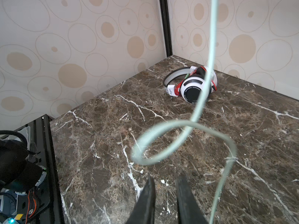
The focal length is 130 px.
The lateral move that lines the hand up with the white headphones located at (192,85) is 3.6 inches right.
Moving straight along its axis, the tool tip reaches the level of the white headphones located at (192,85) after 13.3 inches.
